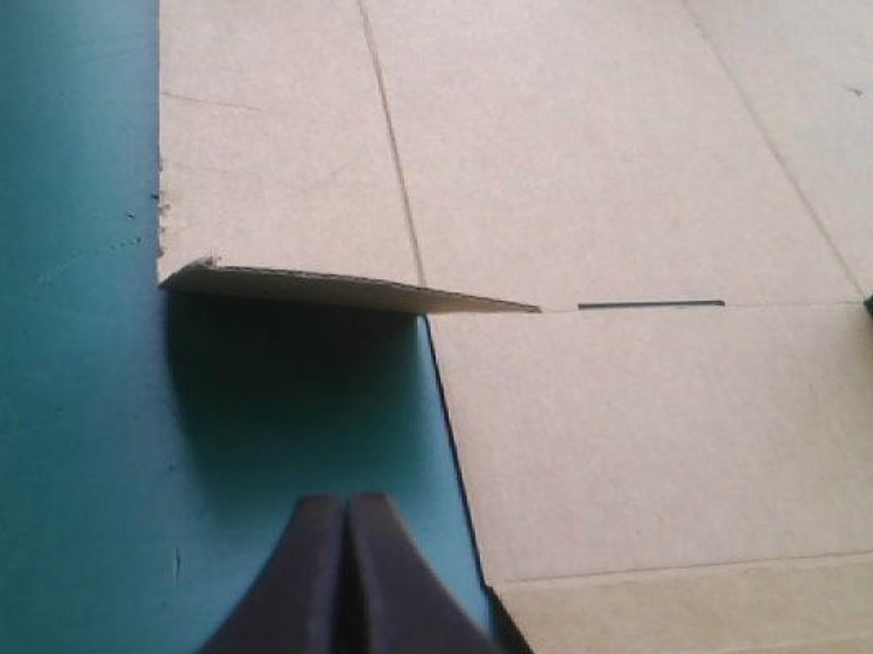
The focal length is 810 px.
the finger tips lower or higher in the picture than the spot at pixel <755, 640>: higher
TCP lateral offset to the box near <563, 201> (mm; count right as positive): 90
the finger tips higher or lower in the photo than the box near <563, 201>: lower
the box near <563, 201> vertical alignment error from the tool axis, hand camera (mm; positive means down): -8
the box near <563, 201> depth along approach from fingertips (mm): 225
